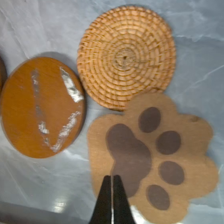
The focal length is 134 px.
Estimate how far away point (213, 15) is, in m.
0.135
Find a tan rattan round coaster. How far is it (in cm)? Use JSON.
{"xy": [126, 56], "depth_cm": 14.6}
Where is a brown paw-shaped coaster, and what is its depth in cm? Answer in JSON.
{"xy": [153, 155], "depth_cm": 13.0}
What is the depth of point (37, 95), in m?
0.155
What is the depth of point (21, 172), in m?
0.167
